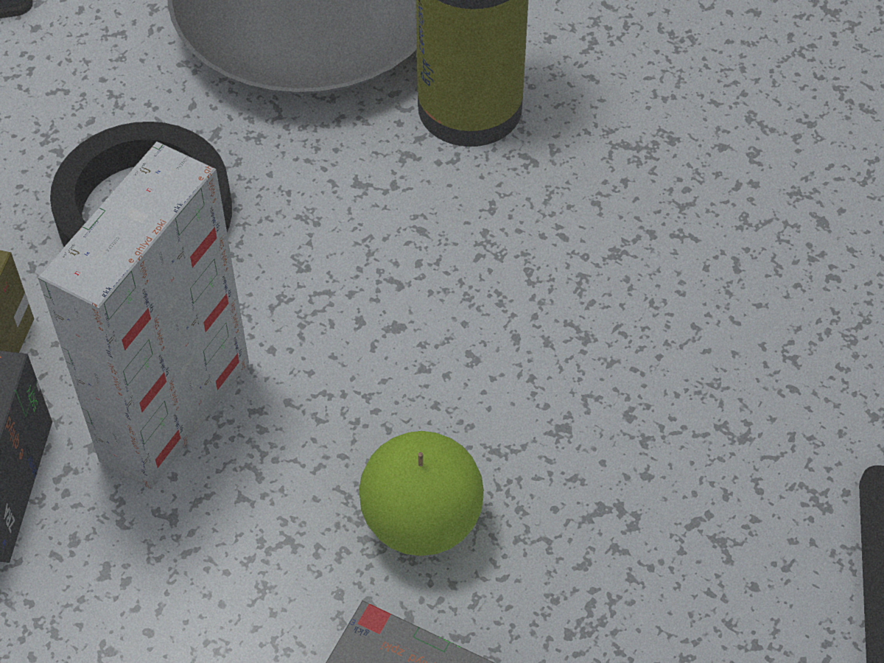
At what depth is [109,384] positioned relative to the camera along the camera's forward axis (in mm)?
843

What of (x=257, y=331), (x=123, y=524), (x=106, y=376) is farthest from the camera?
(x=257, y=331)

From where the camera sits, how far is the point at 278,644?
87.3cm

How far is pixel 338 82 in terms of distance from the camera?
3.522 ft

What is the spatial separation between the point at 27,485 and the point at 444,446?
22.8cm

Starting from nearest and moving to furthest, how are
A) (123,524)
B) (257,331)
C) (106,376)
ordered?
1. (106,376)
2. (123,524)
3. (257,331)

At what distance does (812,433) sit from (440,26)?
311 mm

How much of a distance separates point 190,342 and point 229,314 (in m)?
0.037

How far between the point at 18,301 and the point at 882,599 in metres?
0.493

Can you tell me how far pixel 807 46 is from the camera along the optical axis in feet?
3.632

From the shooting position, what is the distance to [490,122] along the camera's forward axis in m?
1.044

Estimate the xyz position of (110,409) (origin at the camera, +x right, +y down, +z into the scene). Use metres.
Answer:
(-0.168, 0.039, 0.867)

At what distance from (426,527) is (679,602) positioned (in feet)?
0.457

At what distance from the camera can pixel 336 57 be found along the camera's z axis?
3.597ft

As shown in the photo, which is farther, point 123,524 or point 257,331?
point 257,331

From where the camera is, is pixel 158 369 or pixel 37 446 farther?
pixel 37 446

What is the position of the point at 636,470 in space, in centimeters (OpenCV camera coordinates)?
(10.5, 7.5, 93.0)

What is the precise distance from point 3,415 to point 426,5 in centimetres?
33.1

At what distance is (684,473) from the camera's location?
0.929 m

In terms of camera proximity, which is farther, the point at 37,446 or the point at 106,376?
the point at 37,446

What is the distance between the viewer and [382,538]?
2.875ft

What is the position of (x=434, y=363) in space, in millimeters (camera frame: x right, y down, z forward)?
(-4, 18, 969)

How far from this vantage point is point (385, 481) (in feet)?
2.835
